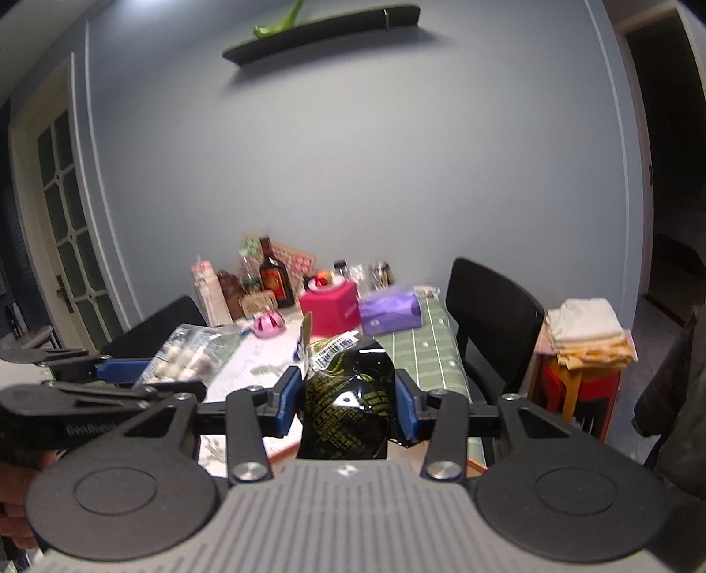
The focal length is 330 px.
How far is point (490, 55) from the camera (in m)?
0.747
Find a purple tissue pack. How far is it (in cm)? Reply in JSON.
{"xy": [393, 309], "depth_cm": 77.8}
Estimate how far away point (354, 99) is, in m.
0.865
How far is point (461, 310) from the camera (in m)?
0.805
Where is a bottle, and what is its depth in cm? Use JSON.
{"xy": [273, 271], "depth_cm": 106.4}
